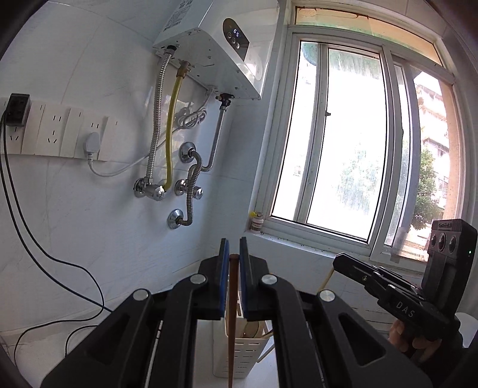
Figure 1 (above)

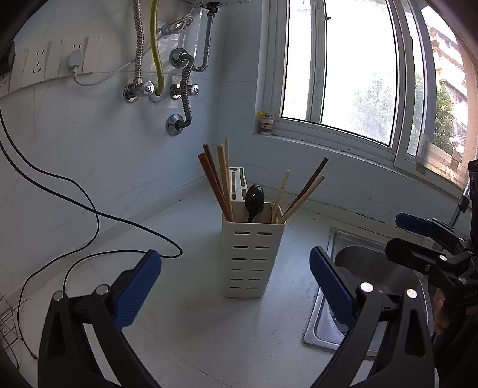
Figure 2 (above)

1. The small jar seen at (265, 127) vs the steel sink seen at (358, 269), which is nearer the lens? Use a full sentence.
For the small jar seen at (265, 127) versus the steel sink seen at (358, 269), closer to the camera is the steel sink.
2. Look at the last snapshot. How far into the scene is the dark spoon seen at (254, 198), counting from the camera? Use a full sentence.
The estimated depth of the dark spoon seen at (254, 198) from the camera is 0.253 m.
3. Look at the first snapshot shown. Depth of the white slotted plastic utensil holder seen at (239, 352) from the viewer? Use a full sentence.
The distance from the camera to the white slotted plastic utensil holder seen at (239, 352) is 0.241 m.
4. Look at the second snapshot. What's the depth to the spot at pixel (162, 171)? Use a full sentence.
The spot at pixel (162, 171) appears at a camera distance of 0.502 m.
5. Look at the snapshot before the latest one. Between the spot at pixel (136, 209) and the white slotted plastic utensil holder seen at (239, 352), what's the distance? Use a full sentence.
The estimated distance from the white slotted plastic utensil holder seen at (239, 352) to the spot at pixel (136, 209) is 0.388 m.
